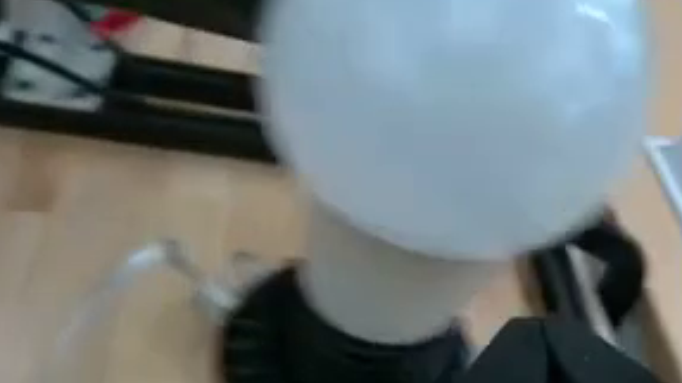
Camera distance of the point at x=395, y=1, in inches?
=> about 4.3 in
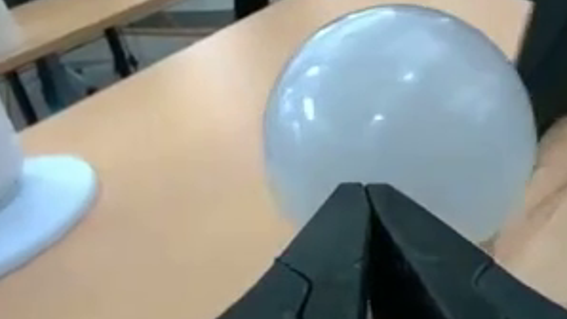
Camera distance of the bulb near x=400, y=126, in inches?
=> about 4.6 in
